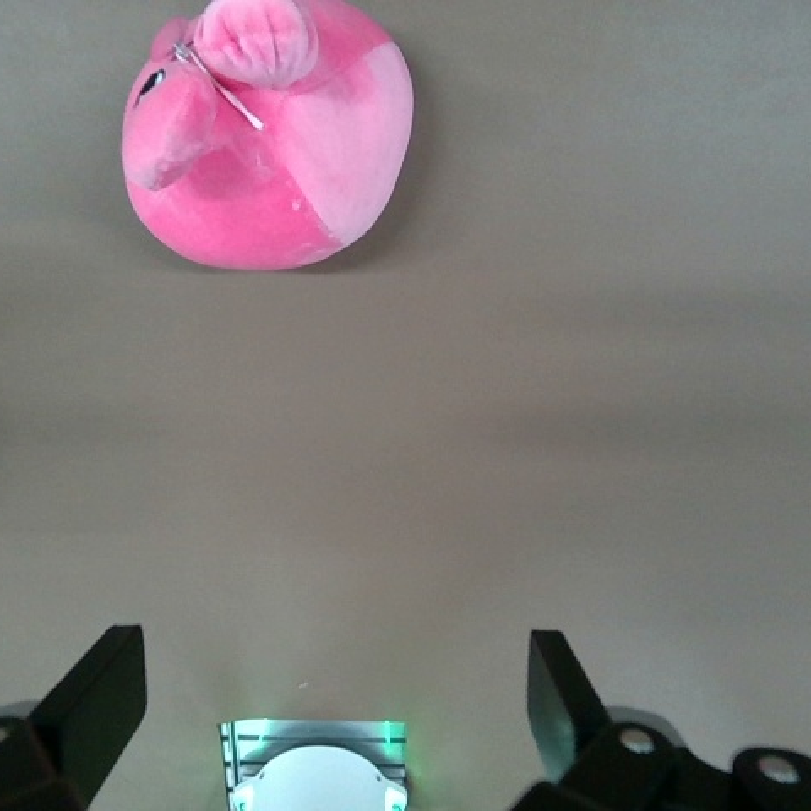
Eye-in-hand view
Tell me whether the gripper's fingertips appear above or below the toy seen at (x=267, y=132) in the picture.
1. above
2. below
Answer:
2.
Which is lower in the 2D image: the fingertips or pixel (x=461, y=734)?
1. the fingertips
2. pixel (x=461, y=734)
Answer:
2.
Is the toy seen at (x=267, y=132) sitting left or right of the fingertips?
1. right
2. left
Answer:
2.
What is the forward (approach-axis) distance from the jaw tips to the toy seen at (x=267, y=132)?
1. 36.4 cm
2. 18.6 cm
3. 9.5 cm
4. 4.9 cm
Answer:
2.
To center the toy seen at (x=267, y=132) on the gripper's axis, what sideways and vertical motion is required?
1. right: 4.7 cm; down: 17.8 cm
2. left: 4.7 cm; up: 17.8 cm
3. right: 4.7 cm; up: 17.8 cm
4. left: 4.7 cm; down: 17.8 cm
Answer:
2.
